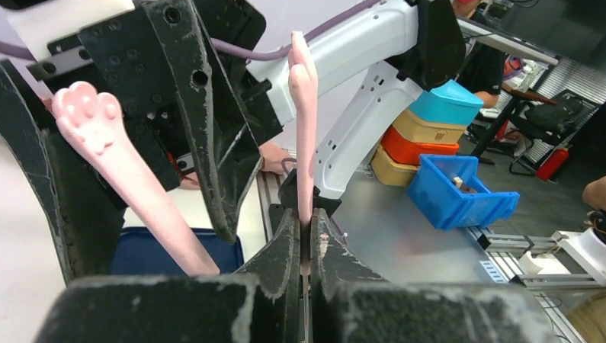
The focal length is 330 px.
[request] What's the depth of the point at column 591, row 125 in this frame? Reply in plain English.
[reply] The point at column 591, row 125 appears at a camera distance of 3224 millimeters.
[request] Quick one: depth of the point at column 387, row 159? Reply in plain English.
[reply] The camera is separated from the point at column 387, row 159 by 815 millimeters.
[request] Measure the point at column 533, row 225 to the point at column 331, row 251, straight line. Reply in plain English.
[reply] The straight-line distance between the point at column 533, row 225 and the point at column 331, row 251 is 3074 millimeters.
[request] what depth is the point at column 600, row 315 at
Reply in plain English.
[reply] In camera coordinates, the point at column 600, row 315 has a depth of 734 millimeters.
